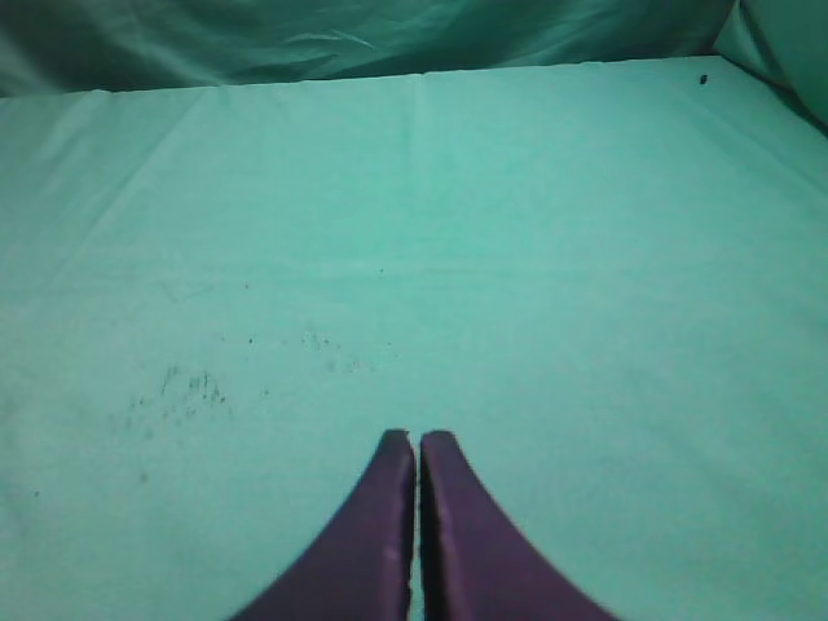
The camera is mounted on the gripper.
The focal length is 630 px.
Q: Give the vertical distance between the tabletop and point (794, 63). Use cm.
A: 2.9
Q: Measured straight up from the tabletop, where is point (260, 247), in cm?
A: 0.0
